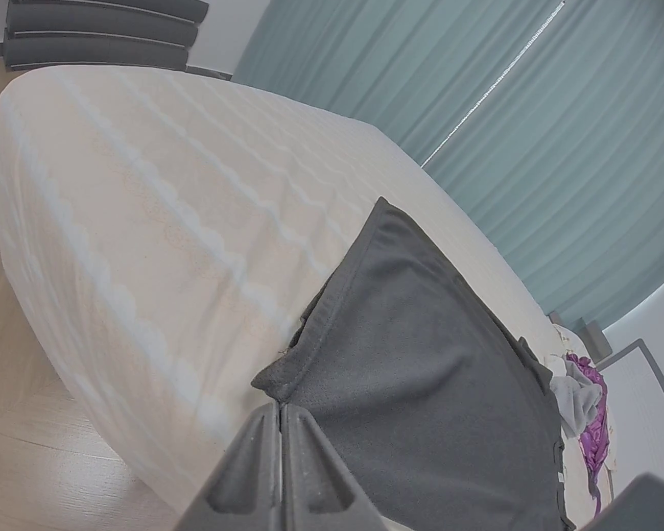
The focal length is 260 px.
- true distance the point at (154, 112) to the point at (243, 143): 11.4 cm.
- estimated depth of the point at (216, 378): 12.9 cm.
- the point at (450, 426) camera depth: 21.6 cm.
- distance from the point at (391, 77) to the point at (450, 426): 183.8 cm.
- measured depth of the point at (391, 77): 146.9 cm.
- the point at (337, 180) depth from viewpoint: 39.8 cm.
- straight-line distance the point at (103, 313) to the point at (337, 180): 35.1 cm.
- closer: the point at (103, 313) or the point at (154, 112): The point at (103, 313).
